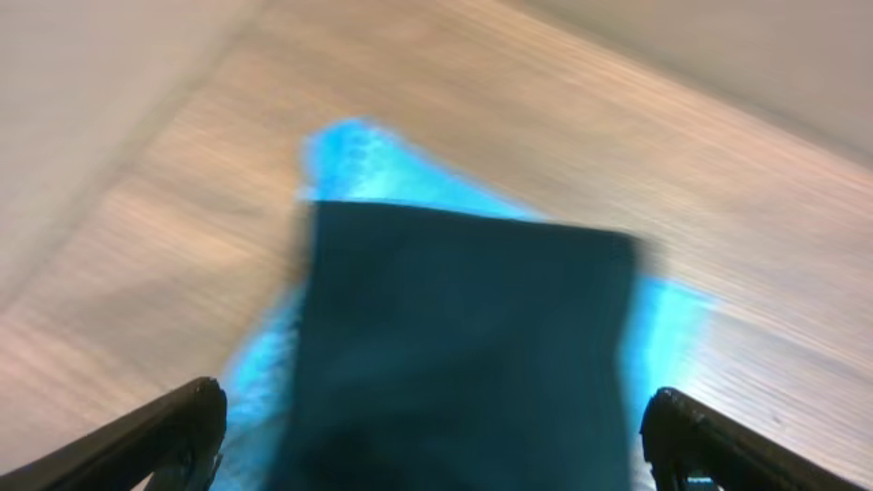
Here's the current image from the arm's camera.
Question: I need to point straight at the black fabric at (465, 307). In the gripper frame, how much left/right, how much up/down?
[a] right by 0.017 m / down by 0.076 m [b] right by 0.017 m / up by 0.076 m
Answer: a

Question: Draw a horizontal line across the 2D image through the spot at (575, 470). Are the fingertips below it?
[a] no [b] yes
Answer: a

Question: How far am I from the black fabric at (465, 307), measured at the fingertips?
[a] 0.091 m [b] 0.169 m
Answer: b

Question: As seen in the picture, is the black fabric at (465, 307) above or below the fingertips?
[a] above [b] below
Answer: a

